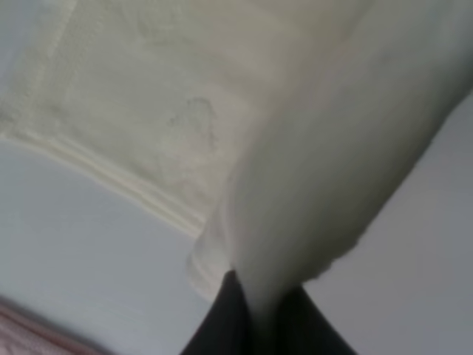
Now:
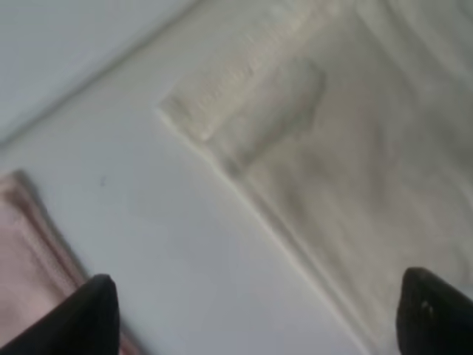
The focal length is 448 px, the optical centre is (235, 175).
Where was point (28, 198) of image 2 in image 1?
out of view
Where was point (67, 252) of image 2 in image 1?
out of view
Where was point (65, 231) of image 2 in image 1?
out of view
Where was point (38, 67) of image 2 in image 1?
out of view
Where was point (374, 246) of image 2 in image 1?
[224, 166]
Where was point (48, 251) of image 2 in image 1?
out of view
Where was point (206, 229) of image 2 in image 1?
[78, 214]
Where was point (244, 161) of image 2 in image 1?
[83, 142]
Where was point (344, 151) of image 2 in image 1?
[163, 96]
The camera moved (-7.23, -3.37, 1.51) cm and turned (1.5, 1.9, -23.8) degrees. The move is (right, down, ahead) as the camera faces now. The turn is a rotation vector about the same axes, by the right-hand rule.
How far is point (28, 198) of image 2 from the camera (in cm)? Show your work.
In image 1: out of view, so can't triangulate
Depth by eye ≈ 20.4 cm
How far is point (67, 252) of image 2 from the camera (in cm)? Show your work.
In image 1: out of view, so can't triangulate
Depth by eye ≈ 20.4 cm
